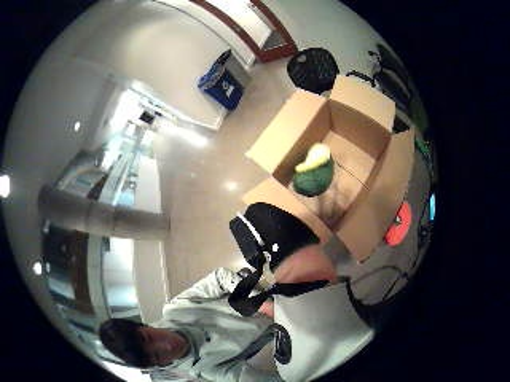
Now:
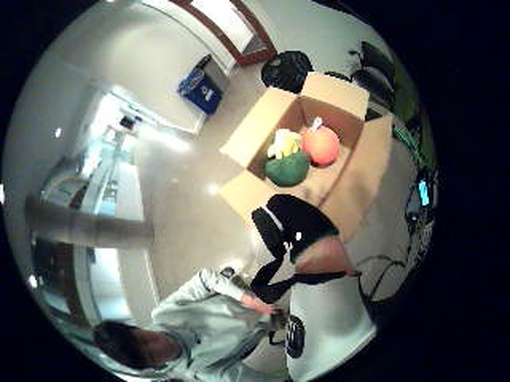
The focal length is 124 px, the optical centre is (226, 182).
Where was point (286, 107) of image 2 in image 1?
[314, 113]
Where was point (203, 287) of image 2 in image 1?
[217, 285]
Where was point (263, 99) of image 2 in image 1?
[290, 101]
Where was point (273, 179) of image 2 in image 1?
[298, 188]
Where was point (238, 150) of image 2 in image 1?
[263, 155]
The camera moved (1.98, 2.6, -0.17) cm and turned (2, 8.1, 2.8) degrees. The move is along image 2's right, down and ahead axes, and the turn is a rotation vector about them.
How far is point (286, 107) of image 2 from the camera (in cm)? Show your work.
Match in image 1: (314, 113)
Lens distortion: too large to triangulate
Estimated depth ≈ 30.6 cm
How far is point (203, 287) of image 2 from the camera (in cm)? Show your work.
Match in image 1: (217, 285)
Lens distortion: too large to triangulate
Estimated depth ≈ 48.8 cm
